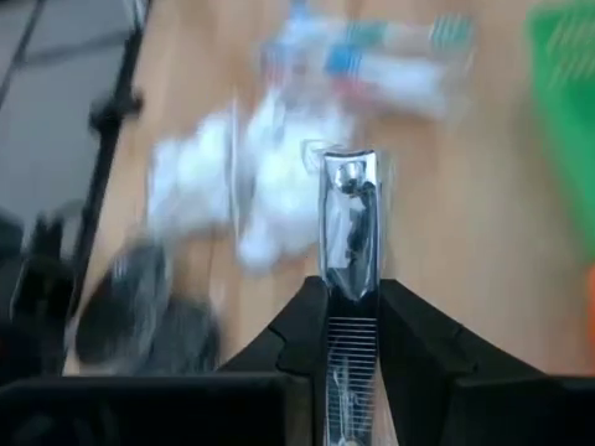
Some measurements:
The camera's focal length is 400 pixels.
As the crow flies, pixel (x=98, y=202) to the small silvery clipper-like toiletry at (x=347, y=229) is 328 millimetres.
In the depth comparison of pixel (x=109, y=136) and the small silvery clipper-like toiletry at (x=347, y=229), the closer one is the small silvery clipper-like toiletry at (x=347, y=229).
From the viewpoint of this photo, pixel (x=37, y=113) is 1906 millimetres away.
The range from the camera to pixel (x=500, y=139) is 269 millimetres.
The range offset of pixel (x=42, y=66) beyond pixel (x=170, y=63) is 1675 millimetres.
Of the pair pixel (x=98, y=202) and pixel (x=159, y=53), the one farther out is pixel (x=159, y=53).
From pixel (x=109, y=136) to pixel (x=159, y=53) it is 106 millimetres.
